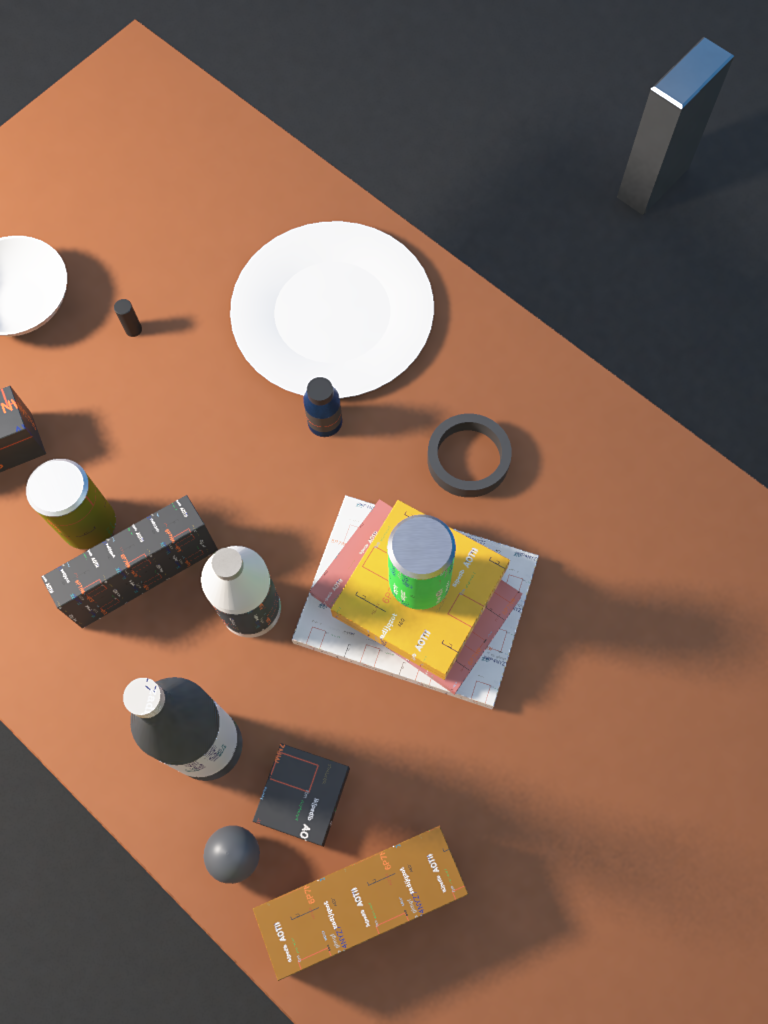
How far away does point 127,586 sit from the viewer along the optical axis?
1125 mm

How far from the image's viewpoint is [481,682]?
1.106 metres

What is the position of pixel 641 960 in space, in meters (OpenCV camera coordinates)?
(0.259, 0.452, 1.027)

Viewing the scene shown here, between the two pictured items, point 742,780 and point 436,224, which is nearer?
point 742,780

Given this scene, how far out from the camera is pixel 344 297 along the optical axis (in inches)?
50.96

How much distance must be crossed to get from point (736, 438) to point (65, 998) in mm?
1537

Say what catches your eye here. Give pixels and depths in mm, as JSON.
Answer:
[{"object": "plate", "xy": [332, 308], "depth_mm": 1289}]

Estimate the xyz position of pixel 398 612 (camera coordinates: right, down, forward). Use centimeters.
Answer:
(1.5, 10.7, 108.4)

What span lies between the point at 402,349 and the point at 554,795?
1.819 feet

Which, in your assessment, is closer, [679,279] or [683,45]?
[679,279]

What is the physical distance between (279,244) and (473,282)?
0.254 meters

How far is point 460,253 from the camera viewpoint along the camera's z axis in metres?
2.110

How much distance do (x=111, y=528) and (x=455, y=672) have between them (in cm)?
43.0

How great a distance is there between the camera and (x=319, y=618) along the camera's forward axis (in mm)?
1133

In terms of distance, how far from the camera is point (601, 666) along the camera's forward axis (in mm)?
1131

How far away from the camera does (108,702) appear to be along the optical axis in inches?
44.30

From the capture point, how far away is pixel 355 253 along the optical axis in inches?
51.64
